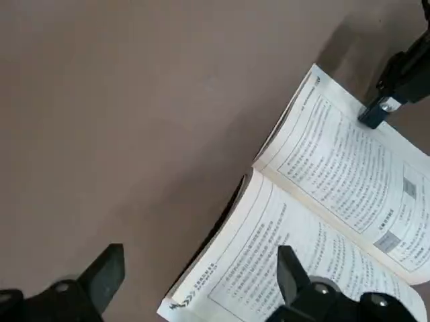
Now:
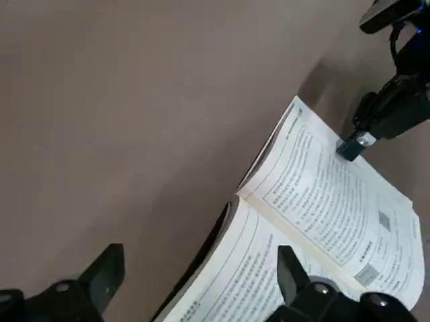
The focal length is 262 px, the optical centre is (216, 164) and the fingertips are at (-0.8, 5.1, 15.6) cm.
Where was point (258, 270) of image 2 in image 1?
[271, 236]
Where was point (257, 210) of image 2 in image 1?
[272, 180]
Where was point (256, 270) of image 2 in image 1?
[269, 236]
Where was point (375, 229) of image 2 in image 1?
[397, 196]
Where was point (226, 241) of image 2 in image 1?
[239, 211]
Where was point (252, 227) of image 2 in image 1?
[266, 197]
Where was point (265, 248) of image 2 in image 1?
[278, 216]
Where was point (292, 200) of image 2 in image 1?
[307, 170]
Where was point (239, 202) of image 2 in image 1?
[252, 175]
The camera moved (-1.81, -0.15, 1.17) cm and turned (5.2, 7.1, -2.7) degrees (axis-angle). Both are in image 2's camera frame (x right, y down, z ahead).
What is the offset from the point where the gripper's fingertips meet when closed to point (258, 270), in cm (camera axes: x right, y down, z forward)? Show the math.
In image 1: (271, 236)
Lens distortion: small
Corrected for the turn = (271, 236) rotated by (-5.2, -7.1, 2.7) degrees = (235, 263)
Disparity in x = 235 - 258 = -23 px
Pixels from centre = 235 - 216 = 19 px
Depth = (focal length × move right - pixels from centre × move ahead) / disparity = (262 × (-1.81) - 19 × 1.17) / (-23) = (-474.22 - 22.23) / (-23) = -496.45 / (-23) = 21.6 cm
Right of the camera = (x - centre x) × depth / focal length = (258 - 216) × 21.6 / 262 = 3.5 cm
Down from the camera = (y - centre y) × depth / focal length = (270 - 164) × 21.6 / 262 = 8.7 cm
Offset = (right, down, depth) - fingertips = (3.5, 8.7, 21.6) - (-0.8, 5.1, 15.6) = (4.3, 3.6, 6.0) cm
Is that point where the fingertips would close? no
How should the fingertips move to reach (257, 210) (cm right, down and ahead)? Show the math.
In image 1: (272, 180)
Lens distortion: small
Corrected for the turn = (272, 180) rotated by (-5.2, -7.1, 2.7) degrees = (238, 205)
Disparity in x = 238 - 257 = -19 px
Pixels from centre = 238 - 216 = 22 px
Depth = (focal length × move right - pixels from centre × move ahead) / disparity = (262 × (-1.81) - 22 × 1.17) / (-19) = (-474.22 - 25.74) / (-19) = -499.96 / (-19) = 26.3 cm
Right of the camera = (x - centre x) × depth / focal length = (257 - 216) × 26.3 / 262 = 4.1 cm
Down from the camera = (y - centre y) × depth / focal length = (210 - 164) × 26.3 / 262 = 4.6 cm
Offset = (right, down, depth) - fingertips = (4.1, 4.6, 26.3) - (-0.8, 5.1, 15.6) = (4.9, -0.5, 10.7) cm
Is that point where the fingertips would close? no
